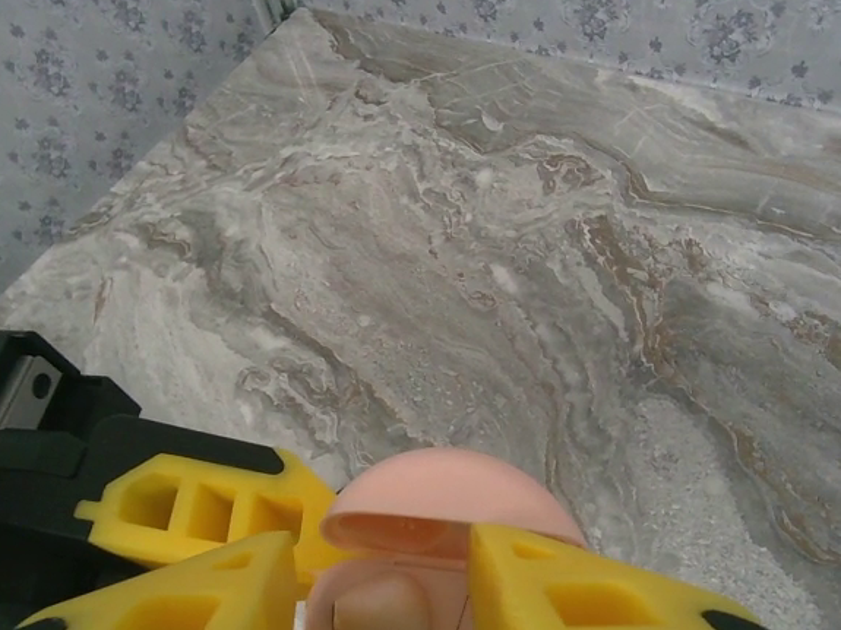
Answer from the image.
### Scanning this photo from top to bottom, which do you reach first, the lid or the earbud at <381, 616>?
the lid

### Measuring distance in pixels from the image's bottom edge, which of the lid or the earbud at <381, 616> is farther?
the lid

